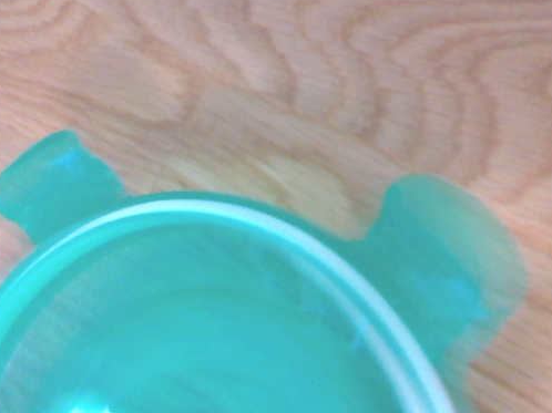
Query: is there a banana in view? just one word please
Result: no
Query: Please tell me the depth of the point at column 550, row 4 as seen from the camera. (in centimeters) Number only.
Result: 16.6
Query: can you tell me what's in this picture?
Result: a see-through teal plastic item with a round rim and two rounded tabs sits on a light wood-grain surface.
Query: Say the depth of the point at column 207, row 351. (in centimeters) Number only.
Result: 19.1
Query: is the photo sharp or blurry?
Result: pretty blurry
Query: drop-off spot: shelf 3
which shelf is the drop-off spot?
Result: shelf 3
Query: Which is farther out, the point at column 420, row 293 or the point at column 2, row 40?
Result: point at column 2, row 40
